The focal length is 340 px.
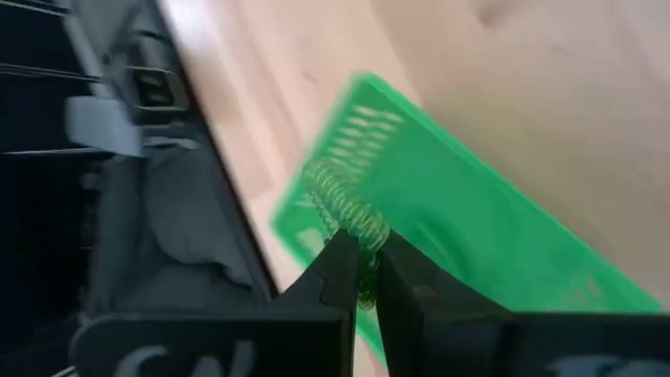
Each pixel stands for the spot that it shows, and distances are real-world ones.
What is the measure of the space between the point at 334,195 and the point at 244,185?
20.4 centimetres

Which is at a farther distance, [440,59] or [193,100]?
[193,100]

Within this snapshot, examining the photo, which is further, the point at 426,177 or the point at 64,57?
the point at 64,57

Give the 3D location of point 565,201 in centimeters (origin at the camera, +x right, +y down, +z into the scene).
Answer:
(11.2, 0.7, 16.1)

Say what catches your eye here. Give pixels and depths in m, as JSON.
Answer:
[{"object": "green tray", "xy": [472, 241], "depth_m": 0.188}, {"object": "light green keychain", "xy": [348, 209], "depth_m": 0.099}]

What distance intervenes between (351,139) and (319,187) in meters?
0.077

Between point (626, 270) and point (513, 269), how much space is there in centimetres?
4.6

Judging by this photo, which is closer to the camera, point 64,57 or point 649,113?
point 649,113

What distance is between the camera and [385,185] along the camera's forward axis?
0.212 m

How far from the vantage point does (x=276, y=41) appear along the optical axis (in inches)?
9.69

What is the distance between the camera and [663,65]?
5.32 inches

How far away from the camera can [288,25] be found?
0.238 m

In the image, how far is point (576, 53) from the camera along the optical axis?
0.150m

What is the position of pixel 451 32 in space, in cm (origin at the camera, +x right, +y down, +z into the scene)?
(6.3, -8.1, 17.8)

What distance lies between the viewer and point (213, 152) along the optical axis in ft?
1.020

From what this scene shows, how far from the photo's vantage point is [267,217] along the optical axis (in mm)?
284

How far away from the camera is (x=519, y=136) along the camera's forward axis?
6.61 inches
